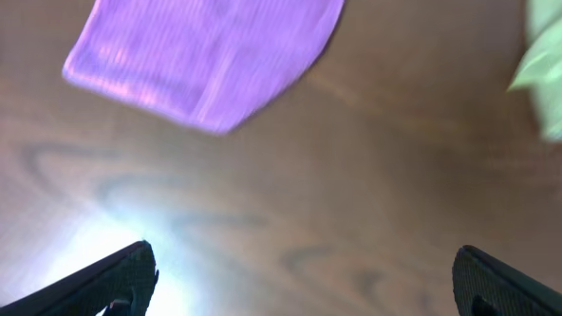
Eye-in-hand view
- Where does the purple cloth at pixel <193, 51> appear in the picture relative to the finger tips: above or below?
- In the picture, the purple cloth at pixel <193, 51> is above the finger tips.
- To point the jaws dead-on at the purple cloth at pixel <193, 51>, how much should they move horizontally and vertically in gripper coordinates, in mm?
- The gripper should go 140 millimeters left and 30 millimeters up.
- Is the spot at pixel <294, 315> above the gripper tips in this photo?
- No.
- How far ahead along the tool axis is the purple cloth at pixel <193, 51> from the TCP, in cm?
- 33.8 centimeters forward.
